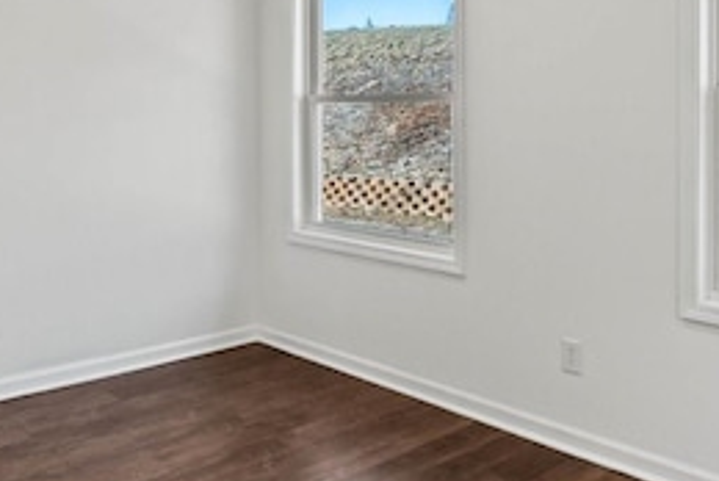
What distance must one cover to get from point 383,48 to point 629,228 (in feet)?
5.83

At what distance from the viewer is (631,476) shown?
336 centimetres

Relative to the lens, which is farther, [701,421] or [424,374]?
[424,374]

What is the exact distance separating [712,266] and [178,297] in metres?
2.86

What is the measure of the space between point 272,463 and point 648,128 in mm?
1939

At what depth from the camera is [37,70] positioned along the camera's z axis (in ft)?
13.6

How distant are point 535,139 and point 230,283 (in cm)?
221

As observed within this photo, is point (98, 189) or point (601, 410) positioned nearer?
point (601, 410)

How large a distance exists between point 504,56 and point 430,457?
1683 mm

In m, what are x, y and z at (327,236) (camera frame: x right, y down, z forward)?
(-0.17, -0.04, 4.73)

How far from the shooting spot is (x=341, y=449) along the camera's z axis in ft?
12.0

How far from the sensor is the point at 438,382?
4.17m

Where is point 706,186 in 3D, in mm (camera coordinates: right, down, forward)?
(1247, -202, 3057)

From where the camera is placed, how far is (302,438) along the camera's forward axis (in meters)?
3.77

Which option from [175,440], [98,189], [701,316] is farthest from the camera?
[98,189]

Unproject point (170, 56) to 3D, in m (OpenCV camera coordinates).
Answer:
(-1.03, -1.02, 4.62)

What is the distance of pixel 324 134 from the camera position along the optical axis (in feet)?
16.1

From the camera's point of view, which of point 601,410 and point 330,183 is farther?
point 330,183

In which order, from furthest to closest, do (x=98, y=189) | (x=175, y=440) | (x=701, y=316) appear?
(x=98, y=189) → (x=175, y=440) → (x=701, y=316)

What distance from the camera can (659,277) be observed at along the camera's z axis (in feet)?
10.6

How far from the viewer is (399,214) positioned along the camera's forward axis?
4.53 meters

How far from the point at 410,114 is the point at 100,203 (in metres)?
1.66

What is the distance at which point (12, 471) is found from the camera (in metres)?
3.49
